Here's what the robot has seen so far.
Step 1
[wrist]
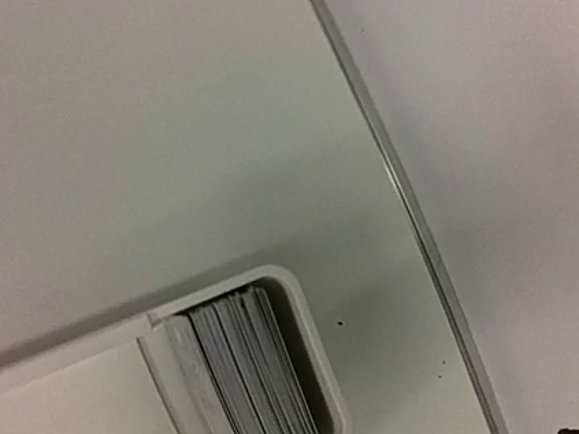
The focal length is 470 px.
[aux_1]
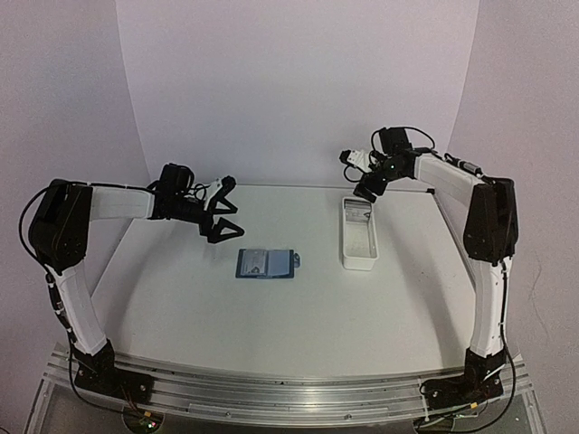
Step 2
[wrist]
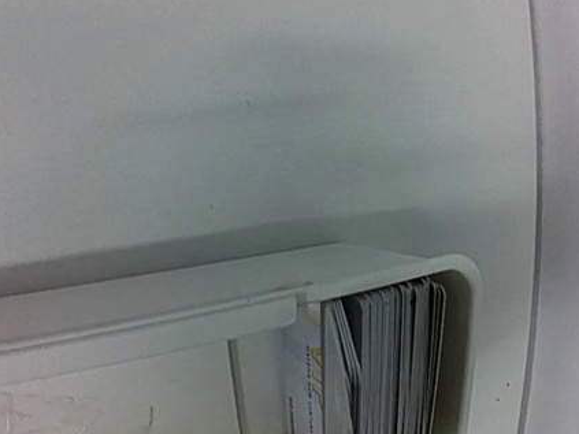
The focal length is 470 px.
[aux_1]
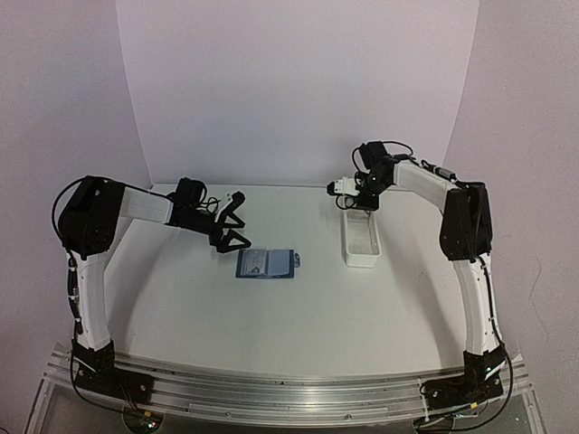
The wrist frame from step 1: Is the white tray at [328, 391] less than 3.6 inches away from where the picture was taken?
No.
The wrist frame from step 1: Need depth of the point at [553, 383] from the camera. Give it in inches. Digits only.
12.1
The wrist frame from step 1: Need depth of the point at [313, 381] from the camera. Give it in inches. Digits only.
8.4
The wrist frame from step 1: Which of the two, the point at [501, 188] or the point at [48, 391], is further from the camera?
point at [501, 188]
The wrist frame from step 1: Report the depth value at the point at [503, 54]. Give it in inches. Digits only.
9.8
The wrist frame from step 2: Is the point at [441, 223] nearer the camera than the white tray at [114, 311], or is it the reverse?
white tray at [114, 311]
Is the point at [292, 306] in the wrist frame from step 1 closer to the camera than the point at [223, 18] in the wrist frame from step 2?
No.
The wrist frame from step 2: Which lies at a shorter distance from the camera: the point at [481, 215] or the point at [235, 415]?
point at [235, 415]
